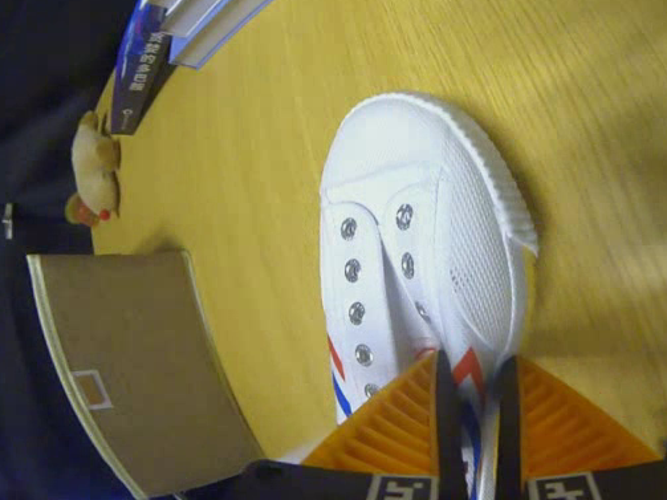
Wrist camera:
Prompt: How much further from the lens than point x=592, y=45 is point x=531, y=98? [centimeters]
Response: 2.5 centimetres

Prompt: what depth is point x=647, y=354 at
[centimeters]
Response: 13.6 centimetres

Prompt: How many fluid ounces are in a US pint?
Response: 16 fluid ounces.

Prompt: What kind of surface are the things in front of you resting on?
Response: They are resting on a yellowish wood-grain surface.

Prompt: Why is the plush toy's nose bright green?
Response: It isn't green; it's red.

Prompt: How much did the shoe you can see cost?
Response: I can't tell its price from the photo.

